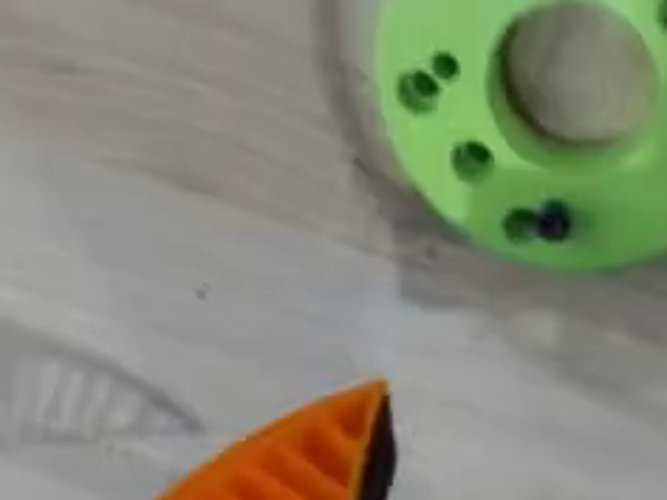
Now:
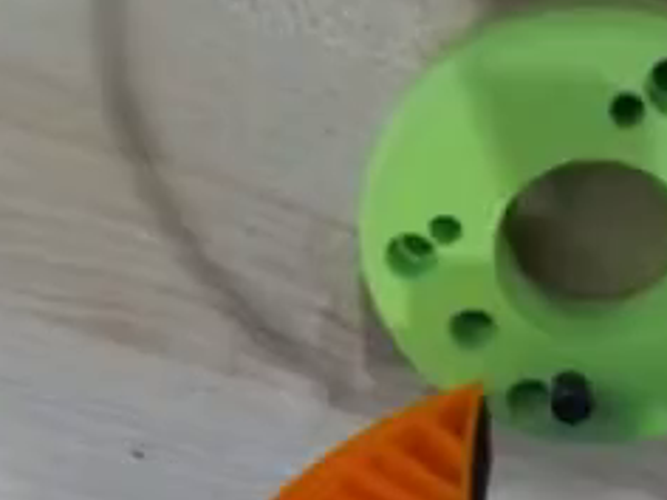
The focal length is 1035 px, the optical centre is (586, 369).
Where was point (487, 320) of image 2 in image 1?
[484, 152]
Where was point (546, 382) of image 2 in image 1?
[535, 211]
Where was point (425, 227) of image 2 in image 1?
[428, 62]
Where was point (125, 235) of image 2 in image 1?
[190, 91]
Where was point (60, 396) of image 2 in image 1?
[137, 239]
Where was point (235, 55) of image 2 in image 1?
out of view
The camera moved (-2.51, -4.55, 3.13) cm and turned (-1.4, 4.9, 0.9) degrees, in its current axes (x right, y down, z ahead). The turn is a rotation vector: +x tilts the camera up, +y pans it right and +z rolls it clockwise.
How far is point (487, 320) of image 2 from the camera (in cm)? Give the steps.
Match in image 1: (484, 152)
Lens distortion: small
Without the rotation = (484, 152) rotated by (1.4, -4.9, -0.9) degrees = (389, 125)
Shift in y = 125 − 320 = -195 px
Pixels from centre = 125 − 369 = -244 px
Depth = (focal length × move down − pixels from centre × move ahead) / shift = (1035 × (-4.55) − (-244) × 3.13) / (-195) = (-4709.25 − (-763.72)) / (-195) = -3945.53 / (-195) = 20.2 cm
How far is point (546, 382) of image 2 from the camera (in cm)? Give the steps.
Match in image 1: (535, 211)
Lens distortion: small
Without the rotation = (535, 211) rotated by (1.4, -4.9, -0.9) degrees = (443, 185)
Shift in y = 185 − 382 = -197 px
Pixels from centre = 185 − 369 = -184 px
Depth = (focal length × move down − pixels from centre × move ahead) / shift = (1035 × (-4.55) − (-184) × 3.13) / (-197) = (-4709.25 − (-575.92)) / (-197) = -4133.33 / (-197) = 21.0 cm
